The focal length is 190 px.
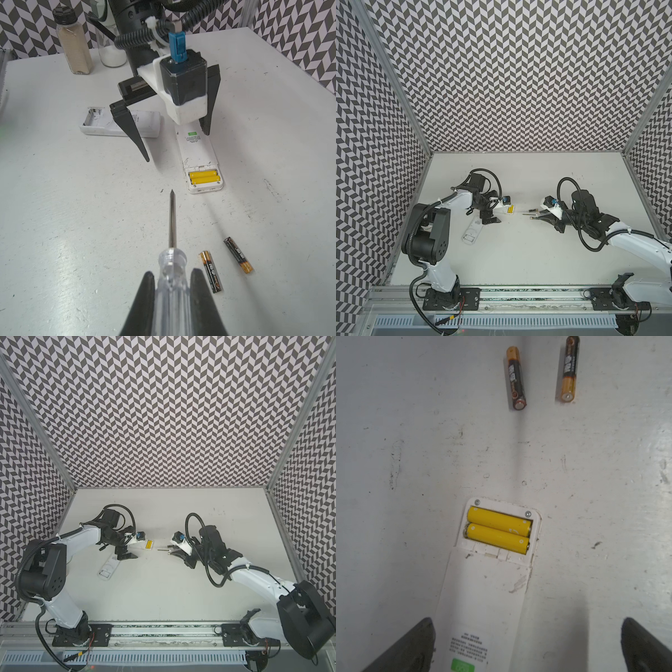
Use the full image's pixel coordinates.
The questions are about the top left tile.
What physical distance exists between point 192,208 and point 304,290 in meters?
0.16

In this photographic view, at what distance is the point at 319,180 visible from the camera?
1.008 ft

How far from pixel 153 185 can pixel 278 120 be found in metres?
0.29

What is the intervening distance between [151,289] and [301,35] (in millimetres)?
672

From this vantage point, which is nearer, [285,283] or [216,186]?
[285,283]

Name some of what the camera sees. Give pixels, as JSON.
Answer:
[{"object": "clear-handled metal screwdriver", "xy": [172, 224]}]

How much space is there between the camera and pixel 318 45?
0.48m

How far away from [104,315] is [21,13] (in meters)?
0.65

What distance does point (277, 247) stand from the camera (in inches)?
9.50

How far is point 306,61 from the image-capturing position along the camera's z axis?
1.671ft

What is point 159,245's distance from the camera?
0.779 ft

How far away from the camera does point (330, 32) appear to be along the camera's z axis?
1.474ft

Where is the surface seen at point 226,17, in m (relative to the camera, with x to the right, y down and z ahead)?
(0.193, -0.465, 0.647)

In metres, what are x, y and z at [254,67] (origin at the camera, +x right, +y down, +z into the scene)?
(0.233, -0.249, 0.518)

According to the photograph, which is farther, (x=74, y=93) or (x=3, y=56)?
(x=3, y=56)

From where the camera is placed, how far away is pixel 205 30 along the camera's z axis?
2.156 ft

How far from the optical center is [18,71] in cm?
46.1

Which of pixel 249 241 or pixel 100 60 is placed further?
pixel 100 60
